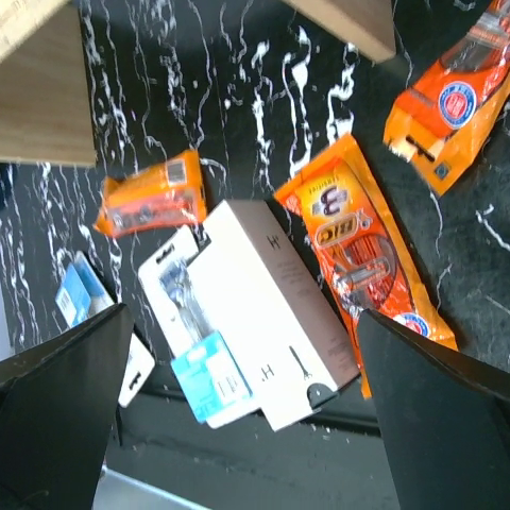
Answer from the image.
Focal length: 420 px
<question>In the photo, does the orange pouch at x=369, y=270 appear to the left of the hand? Return JSON.</question>
<answer>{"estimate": false}</answer>
<question>Lateral offset direction of the box at x=288, y=344 relative to the TCP: left or right? Return JSON.</question>
<answer>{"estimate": "right"}</answer>
<question>Determine if the end effector, advanced 8 in along its pointing direction, would still be short of the orange pouch at x=369, y=270. Return JSON.</question>
<answer>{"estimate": false}</answer>
<question>Along the tool's pointing axis, how far past the tip is the box at x=288, y=344? [inches] Return JSON.</question>
<answer>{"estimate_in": 2.7}</answer>
